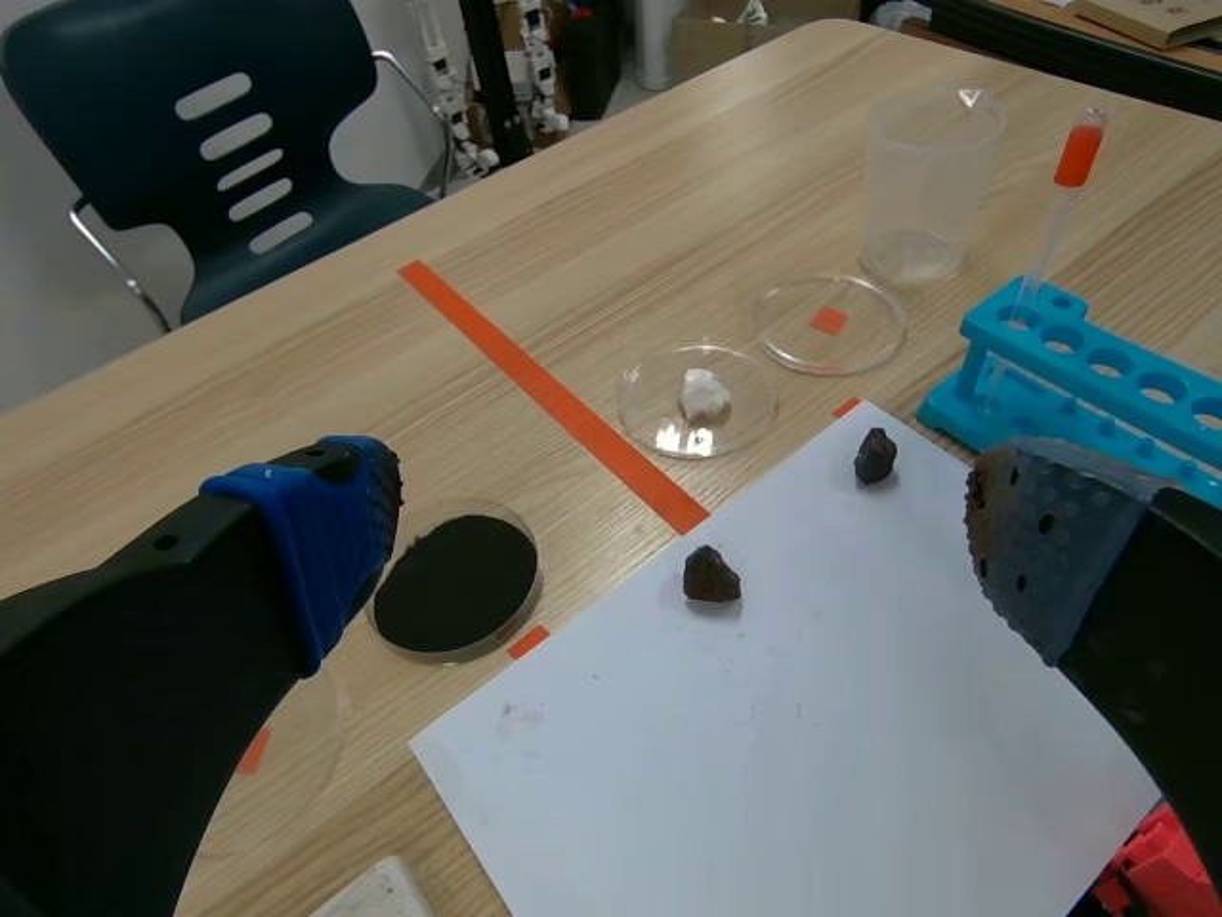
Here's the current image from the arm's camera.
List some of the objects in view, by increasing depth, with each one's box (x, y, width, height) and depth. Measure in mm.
1. red plastic object: [1094, 804, 128, 113], 256 mm
2. test tube with orange cap: [985, 107, 122, 302], 296 mm
3. white paper sheet: [412, 405, 745, 512], 317 mm
4. blue test tube rack: [916, 279, 306, 227], 326 mm
5. clear petri dish: [200, 665, 146, 193], 326 mm
6. dark brown rock: [684, 546, 57, 58], 343 mm
7. petri dish with black powder: [367, 501, 175, 162], 374 mm
8. dark brown rock: [853, 428, 44, 57], 376 mm
9. clear plastic beaker: [861, 88, 145, 197], 412 mm
10. white chunk: [680, 369, 51, 55], 422 mm
11. clear petri dish: [617, 344, 160, 114], 447 mm
12. clear petri dish: [752, 275, 153, 99], 468 mm
13. red plastic object: [810, 308, 38, 28], 470 mm
14. dark blue chair: [0, 0, 432, 331], 1018 mm

